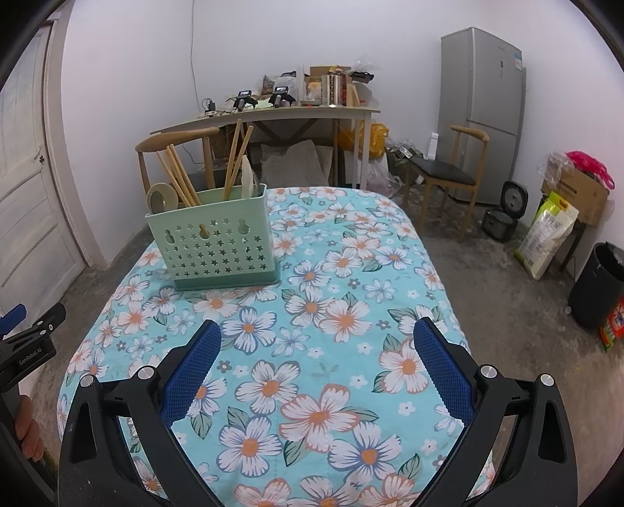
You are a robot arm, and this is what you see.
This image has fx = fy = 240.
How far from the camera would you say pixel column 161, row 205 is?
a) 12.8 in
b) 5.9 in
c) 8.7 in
a) 12.8 in
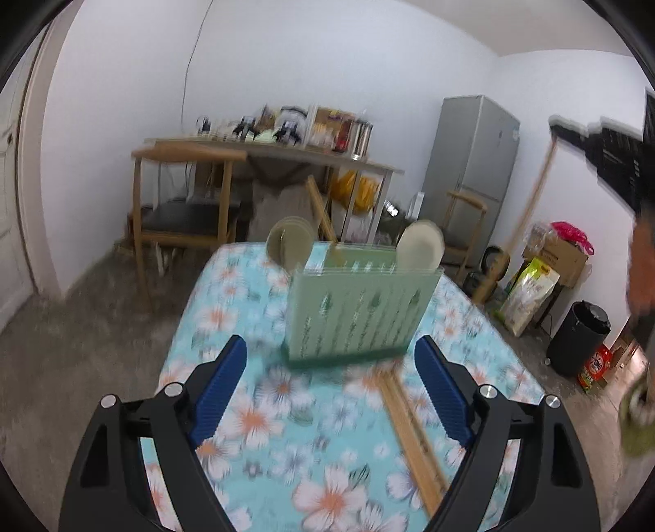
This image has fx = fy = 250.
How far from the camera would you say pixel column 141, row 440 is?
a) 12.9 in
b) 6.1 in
b) 6.1 in
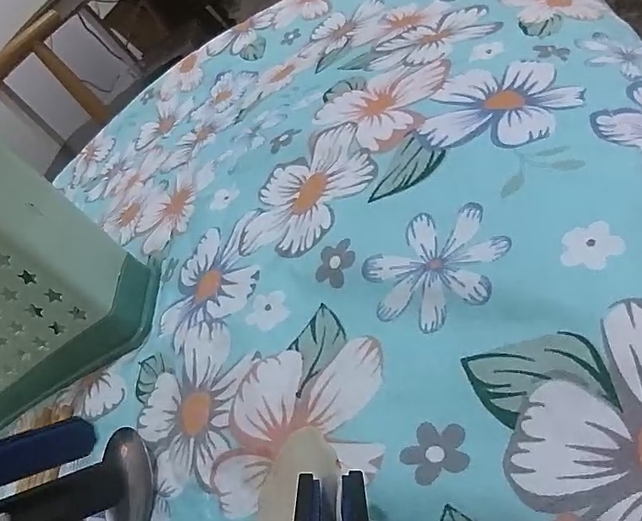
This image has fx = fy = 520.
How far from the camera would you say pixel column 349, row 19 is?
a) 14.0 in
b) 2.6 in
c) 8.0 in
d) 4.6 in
a) 14.0 in
